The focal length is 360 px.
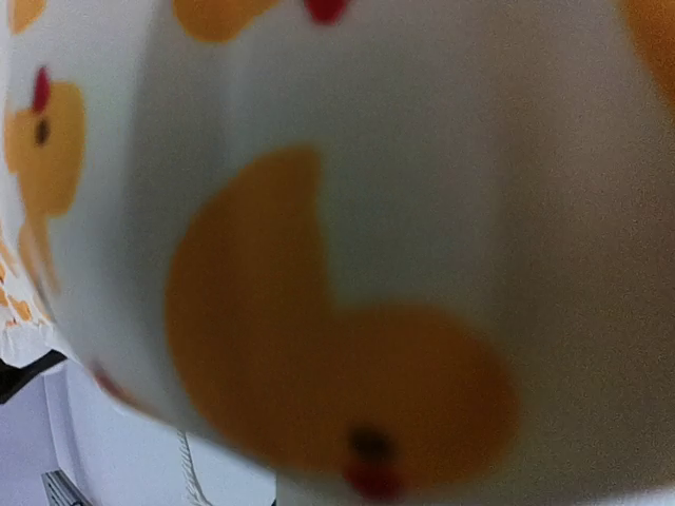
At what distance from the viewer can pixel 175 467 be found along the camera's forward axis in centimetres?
24.2

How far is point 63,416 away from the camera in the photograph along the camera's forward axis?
1.249ft

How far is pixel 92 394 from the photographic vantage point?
12.59 inches

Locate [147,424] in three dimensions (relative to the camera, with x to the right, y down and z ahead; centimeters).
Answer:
(-15.7, 14.6, 26.1)

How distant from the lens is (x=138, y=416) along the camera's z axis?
0.874 ft

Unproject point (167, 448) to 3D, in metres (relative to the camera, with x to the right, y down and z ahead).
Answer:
(-0.133, 0.159, 0.246)

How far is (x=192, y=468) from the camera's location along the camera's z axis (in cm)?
23.0

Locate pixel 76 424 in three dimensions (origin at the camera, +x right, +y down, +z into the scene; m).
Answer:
(-0.327, 0.220, 0.353)

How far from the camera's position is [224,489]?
0.213 meters

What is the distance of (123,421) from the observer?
282 millimetres

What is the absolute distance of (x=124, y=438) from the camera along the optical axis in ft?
0.928

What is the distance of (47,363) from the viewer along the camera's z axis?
0.582 feet
